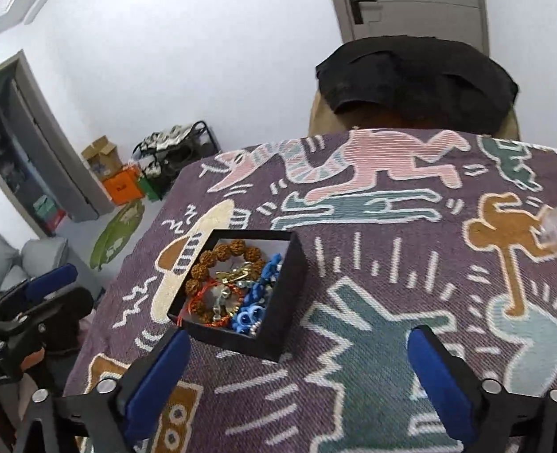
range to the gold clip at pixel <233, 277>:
10.9 inches
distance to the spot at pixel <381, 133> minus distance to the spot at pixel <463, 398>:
13.7 inches
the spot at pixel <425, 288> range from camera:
9.4 inches
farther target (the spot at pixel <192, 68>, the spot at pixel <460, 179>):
the spot at pixel <192, 68>
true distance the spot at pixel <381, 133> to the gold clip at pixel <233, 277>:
12.5 inches
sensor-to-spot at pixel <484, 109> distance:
16.3 inches
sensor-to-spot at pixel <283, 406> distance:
7.9 inches
